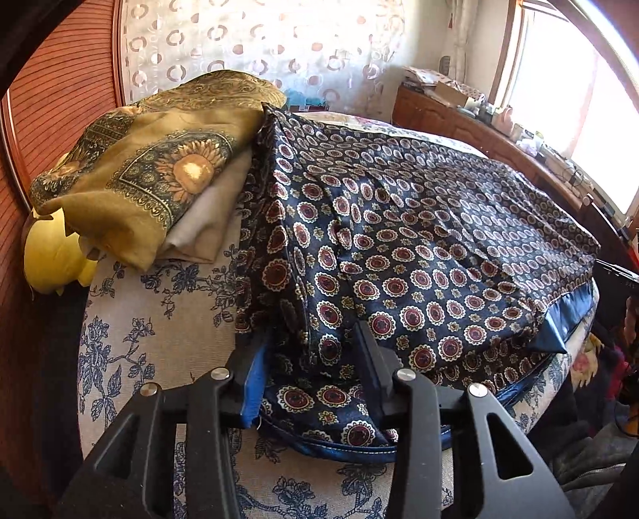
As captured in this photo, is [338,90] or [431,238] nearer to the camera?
[431,238]

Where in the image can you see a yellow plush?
[48, 256]

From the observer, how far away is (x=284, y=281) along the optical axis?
112mm

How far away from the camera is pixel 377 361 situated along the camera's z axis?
0.084 metres

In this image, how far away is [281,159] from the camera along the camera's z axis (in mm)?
161

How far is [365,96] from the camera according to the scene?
65.09 inches

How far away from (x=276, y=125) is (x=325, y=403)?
7.96 inches

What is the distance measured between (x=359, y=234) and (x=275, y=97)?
0.217 meters

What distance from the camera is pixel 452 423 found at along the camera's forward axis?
0.203ft

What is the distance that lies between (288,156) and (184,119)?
11.2 cm

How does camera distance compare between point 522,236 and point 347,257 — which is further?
point 522,236

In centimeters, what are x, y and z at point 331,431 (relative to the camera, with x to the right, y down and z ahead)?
(0.7, 6.4, 8.1)

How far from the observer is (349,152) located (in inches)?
9.06

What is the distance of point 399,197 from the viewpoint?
0.661 feet

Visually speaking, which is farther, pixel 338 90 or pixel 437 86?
pixel 338 90

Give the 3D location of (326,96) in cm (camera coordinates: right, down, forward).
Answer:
(10.4, -135.6, 160.7)

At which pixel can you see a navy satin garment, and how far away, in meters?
(399, 248), 0.155 meters

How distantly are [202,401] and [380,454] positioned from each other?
0.223 feet

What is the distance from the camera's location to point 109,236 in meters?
0.100
